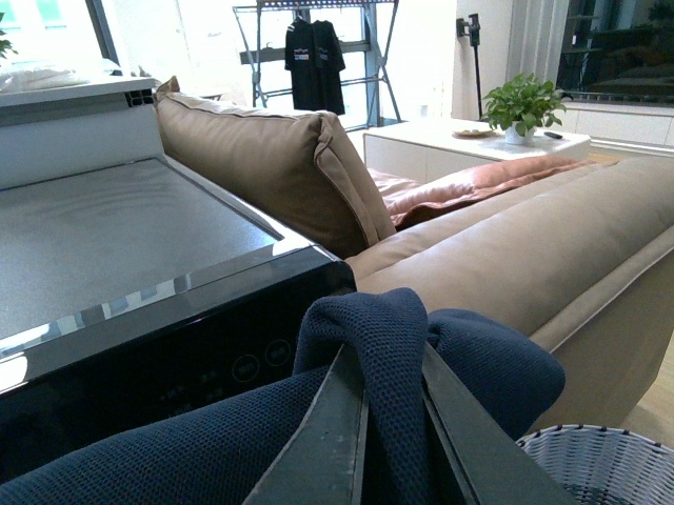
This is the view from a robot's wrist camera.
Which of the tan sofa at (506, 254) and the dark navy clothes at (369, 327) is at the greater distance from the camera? It's the tan sofa.
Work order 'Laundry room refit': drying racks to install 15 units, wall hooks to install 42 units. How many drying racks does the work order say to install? The work order says to install 15 drying racks.
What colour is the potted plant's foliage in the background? The plant's leaves are green.
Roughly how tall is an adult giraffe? An adult giraffe is roughly 4.5 to 5.5 metres tall.
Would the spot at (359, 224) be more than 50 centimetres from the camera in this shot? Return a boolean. True
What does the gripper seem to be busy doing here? Picking up or moving laundry
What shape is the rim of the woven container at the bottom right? Its rim looks round.
